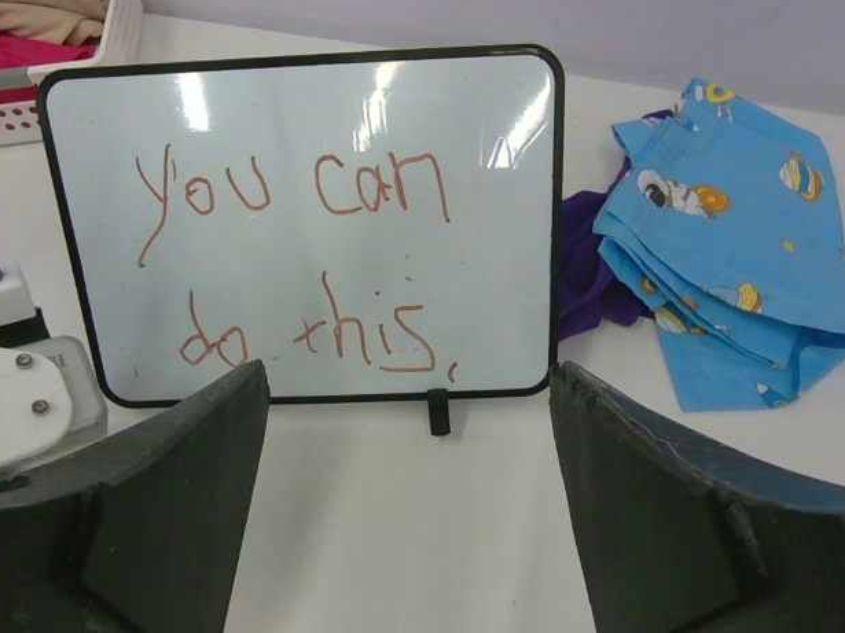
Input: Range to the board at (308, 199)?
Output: The board at (308, 199) is at a depth of 348 mm.
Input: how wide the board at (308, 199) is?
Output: The estimated width of the board at (308, 199) is 209 mm.
